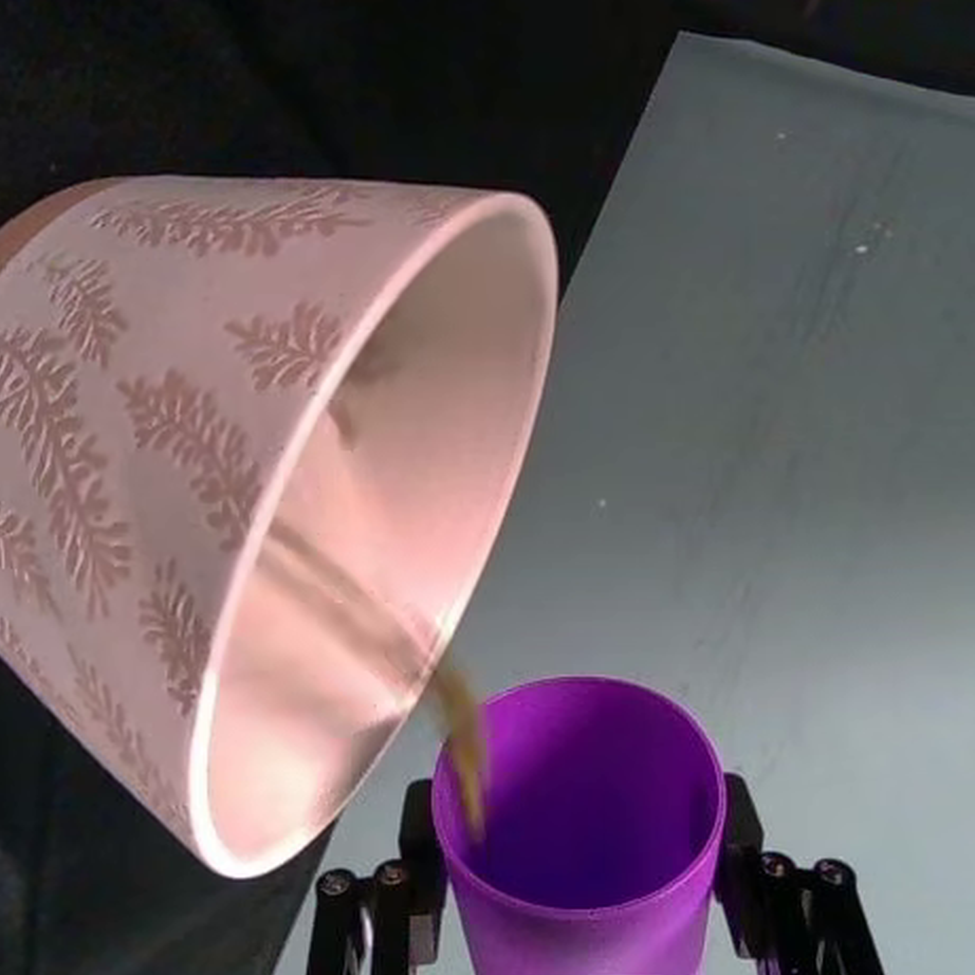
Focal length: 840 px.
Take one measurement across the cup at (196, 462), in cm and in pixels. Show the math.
Actual size ≈ 9.5 cm
Endpoints: (66, 724), (336, 183)
Size in the image = √((336 − 66)² + (724 − 183)²) = 605 px
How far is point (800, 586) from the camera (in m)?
0.752
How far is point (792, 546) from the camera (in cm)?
75.7
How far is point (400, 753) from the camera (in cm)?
78.6
